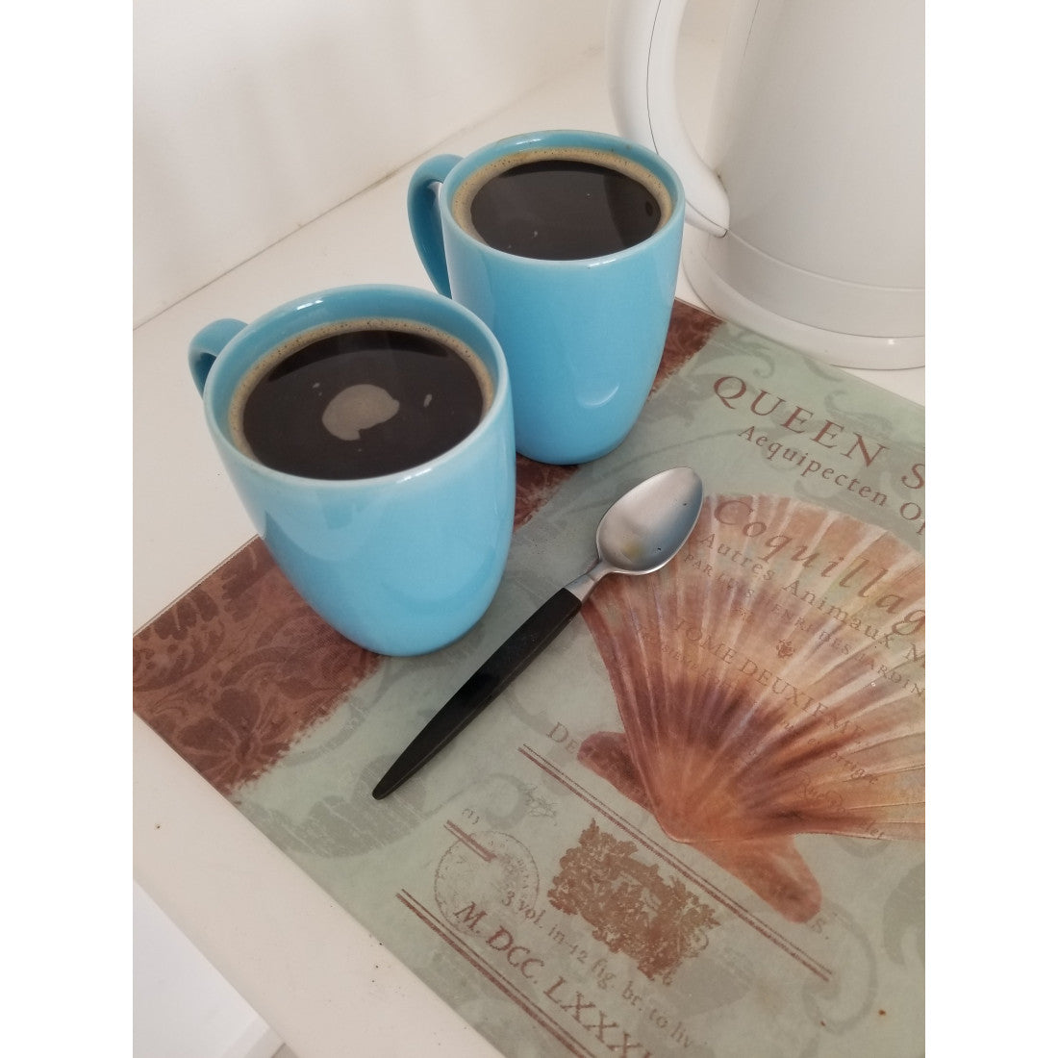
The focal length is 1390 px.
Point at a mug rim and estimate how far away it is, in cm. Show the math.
Location: (314, 324)
Endpoints: (202, 395), (503, 356)
Span in the image = sqrt((503 - 202)**2 + (395 - 356)**2) = 304 px
Actual span ~ 8.6 cm
Depth = focal length * actual span / span in the image = 1390 * 8.6 / 304 = 39.3 cm
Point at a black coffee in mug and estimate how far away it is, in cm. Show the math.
Location: (360, 400)
Endpoints: (229, 421), (489, 379)
Span in the image = sqrt((489 - 229)**2 + (421 - 379)**2) = 263 px
Actual span ~ 7.7 cm
Depth = focal length * actual span / span in the image = 1390 * 7.7 / 263 = 40.7 cm
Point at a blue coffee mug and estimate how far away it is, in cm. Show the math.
Location: (382, 520)
Endpoints: (277, 308), (458, 635)
Span in the image = sqrt((458 - 277)**2 + (635 - 308)**2) = 374 px
Actual span ~ 10.6 cm
Depth = focal length * actual span / span in the image = 1390 * 10.6 / 374 = 39.4 cm
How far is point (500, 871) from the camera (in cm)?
39.0
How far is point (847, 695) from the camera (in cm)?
42.1
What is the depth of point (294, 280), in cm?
59.7
